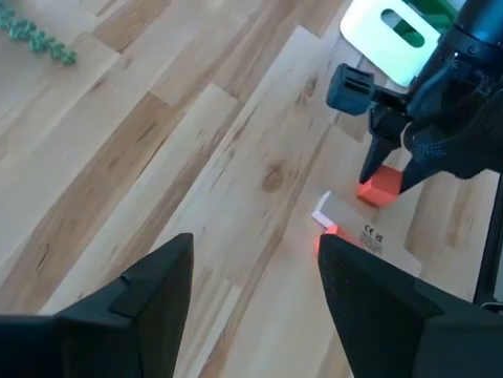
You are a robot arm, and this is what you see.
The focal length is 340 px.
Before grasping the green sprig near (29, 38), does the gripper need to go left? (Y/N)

Y.

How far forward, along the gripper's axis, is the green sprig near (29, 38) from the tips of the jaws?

The green sprig near (29, 38) is 0.248 m ahead.

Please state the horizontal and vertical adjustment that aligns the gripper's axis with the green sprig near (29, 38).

It's 0.199 m to the left and 0.083 m up.

